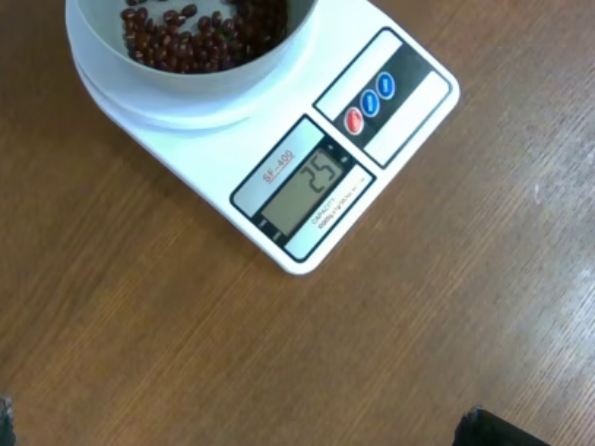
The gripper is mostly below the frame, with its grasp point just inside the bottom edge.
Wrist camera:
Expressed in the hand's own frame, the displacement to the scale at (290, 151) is 1.1 inches to the right, 0.4 inches up and 8.0 inches forward.
